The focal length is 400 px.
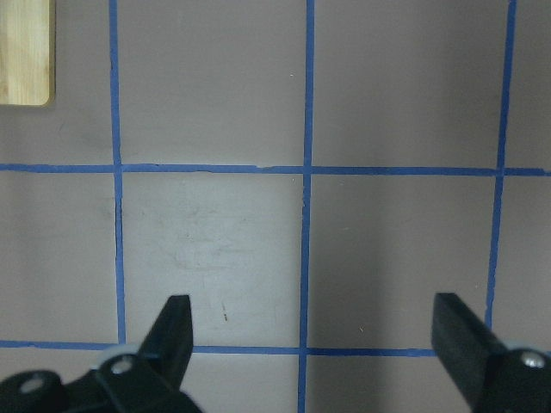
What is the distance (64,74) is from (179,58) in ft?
0.478

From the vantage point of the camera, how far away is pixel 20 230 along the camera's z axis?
510mm

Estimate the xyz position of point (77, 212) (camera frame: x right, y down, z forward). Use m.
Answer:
(-0.256, 0.005, 0.509)

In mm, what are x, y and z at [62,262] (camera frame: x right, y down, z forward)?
(-277, 70, 512)

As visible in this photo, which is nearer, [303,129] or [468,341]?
[468,341]

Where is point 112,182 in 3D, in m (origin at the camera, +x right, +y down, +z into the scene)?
(-0.210, -0.032, 0.507)

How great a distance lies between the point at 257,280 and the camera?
51.2 cm

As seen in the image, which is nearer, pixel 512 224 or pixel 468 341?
pixel 468 341

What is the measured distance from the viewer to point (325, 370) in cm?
51.6

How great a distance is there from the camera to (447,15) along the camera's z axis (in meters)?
0.502

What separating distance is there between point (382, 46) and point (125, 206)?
381mm

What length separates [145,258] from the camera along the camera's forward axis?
51.1 centimetres

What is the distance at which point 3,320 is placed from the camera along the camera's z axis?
0.516 metres

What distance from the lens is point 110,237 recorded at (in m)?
0.510

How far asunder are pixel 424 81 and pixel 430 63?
2.4 cm

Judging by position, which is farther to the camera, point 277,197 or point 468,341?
point 277,197

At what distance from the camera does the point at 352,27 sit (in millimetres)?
492

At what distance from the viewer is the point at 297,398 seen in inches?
20.40

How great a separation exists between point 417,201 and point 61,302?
474 mm

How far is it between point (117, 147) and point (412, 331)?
1.454ft

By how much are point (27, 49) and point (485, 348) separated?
0.571 meters
